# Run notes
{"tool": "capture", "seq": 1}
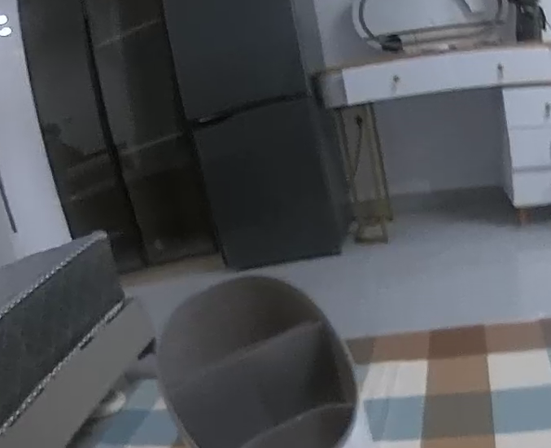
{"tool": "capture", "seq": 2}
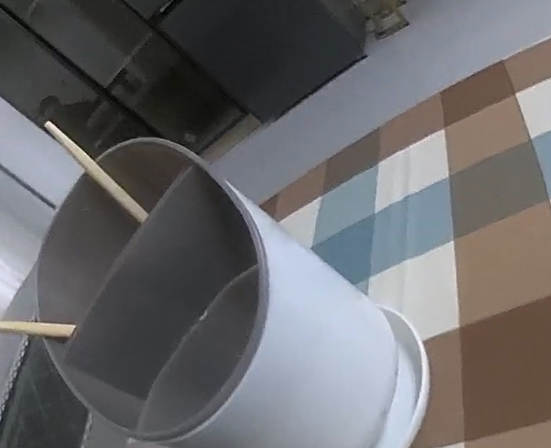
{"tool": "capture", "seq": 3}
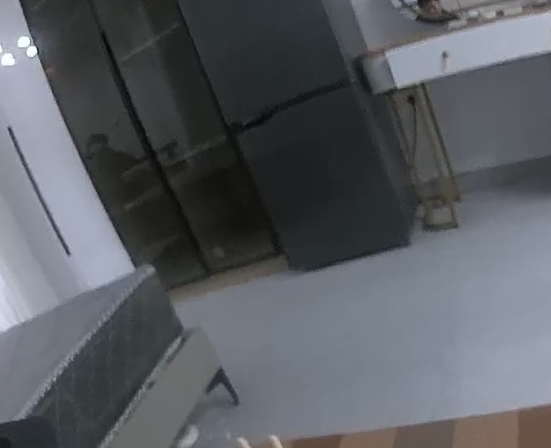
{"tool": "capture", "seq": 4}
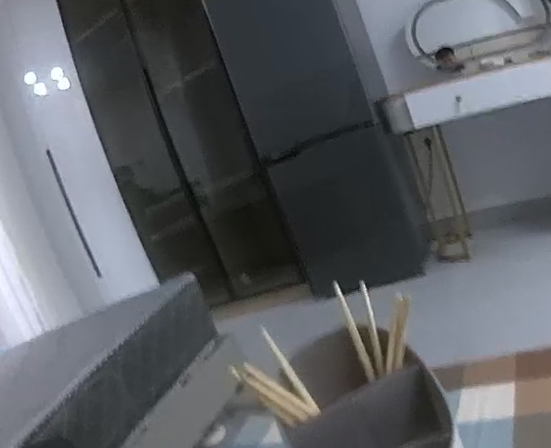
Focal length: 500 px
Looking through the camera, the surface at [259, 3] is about 185 centimeters away.
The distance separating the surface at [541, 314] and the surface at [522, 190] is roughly 109 centimeters.
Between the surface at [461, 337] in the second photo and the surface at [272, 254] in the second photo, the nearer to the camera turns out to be the surface at [272, 254] in the second photo.
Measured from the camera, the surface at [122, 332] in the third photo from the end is 22 centimeters away.
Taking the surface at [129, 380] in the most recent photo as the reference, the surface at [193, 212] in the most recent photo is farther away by 131 centimeters.
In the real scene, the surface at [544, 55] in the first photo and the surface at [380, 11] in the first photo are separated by 78 centimeters, point to point.
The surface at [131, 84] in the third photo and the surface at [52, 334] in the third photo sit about 123 centimeters from each other.
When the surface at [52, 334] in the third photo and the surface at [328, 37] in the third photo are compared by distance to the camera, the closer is the surface at [52, 334] in the third photo.
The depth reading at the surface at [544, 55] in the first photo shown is 159 centimeters.
